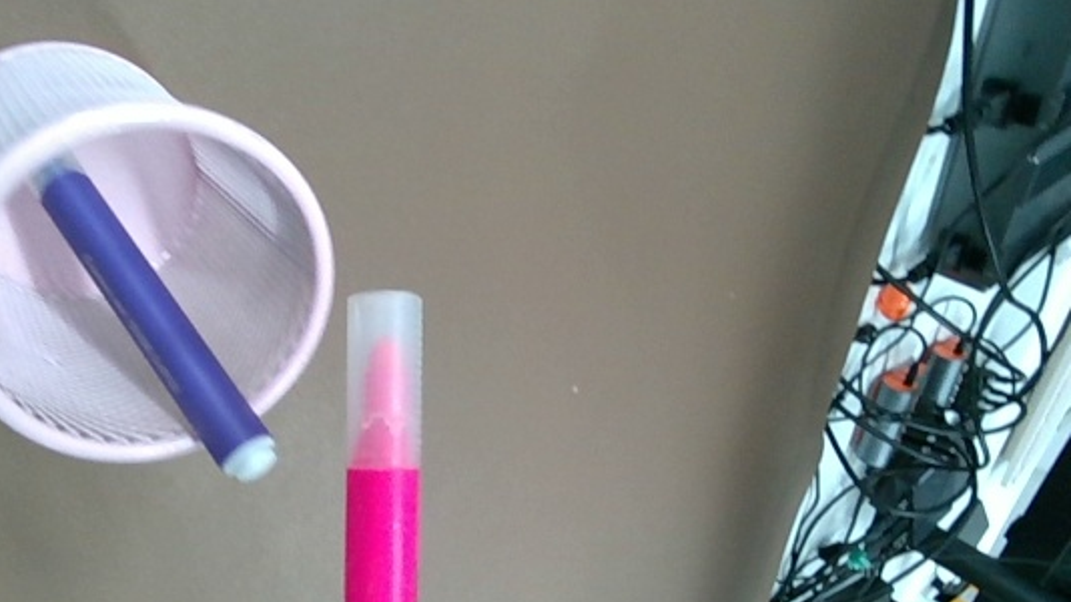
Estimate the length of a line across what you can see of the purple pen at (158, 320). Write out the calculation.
True size: about 1.5 cm
Edges: (133, 338), (179, 306)
Size in pixels = sqrt((179 - 133)^2 + (338 - 306)^2) = 56 px
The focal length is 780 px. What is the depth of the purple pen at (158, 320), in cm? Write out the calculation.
Depth = focal length * true size / size in pixels = 780 * 1.5 / 56 = 20.9 cm
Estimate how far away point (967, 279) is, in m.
0.601
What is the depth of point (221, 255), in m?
0.258
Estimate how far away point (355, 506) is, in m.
0.148
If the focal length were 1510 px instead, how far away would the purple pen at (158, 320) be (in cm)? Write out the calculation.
Depth = focal length * true size / size in pixels = 1510 * 1.5 / 56 = 40.4 cm
